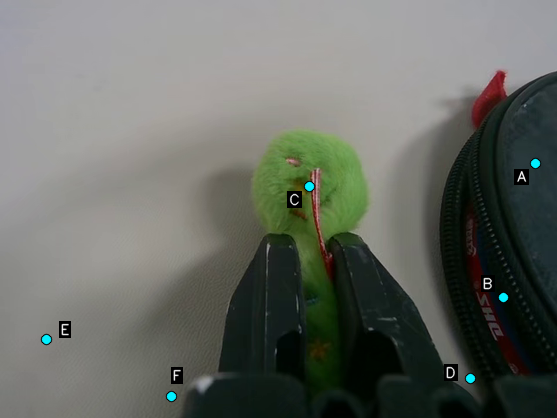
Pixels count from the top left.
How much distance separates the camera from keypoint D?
approx. 96mm
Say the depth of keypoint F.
approx. 84mm
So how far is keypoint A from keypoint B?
approx. 48mm
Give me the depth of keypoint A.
approx. 108mm
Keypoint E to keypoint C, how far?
approx. 80mm
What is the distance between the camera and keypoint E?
approx. 89mm
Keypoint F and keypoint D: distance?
approx. 81mm
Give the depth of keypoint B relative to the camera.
approx. 89mm
